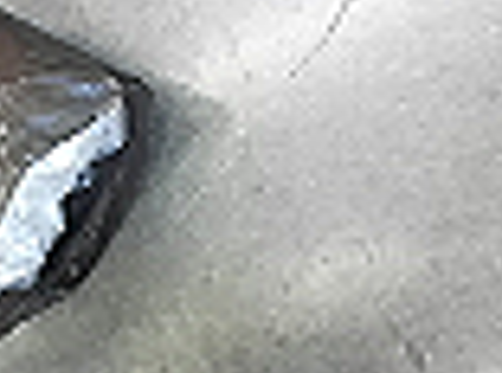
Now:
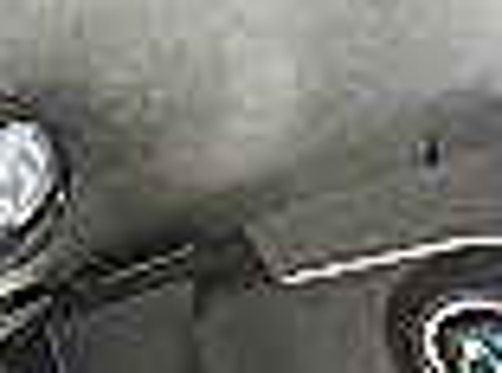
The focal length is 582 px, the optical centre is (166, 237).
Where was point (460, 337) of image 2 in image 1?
out of view
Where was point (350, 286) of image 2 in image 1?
out of view
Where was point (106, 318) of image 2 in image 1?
out of view
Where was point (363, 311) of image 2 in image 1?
out of view
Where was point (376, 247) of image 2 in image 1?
out of view
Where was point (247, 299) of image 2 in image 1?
out of view
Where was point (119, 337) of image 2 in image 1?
out of view
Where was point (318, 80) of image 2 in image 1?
out of view
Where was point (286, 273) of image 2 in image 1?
out of view
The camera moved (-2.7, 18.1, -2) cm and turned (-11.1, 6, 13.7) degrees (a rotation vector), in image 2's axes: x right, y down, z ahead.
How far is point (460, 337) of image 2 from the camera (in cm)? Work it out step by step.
Match in image 1: out of view, so can't triangulate
Depth ≈ 29.6 cm
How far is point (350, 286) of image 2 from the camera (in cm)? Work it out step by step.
Match in image 1: out of view, so can't triangulate
Depth ≈ 33.6 cm
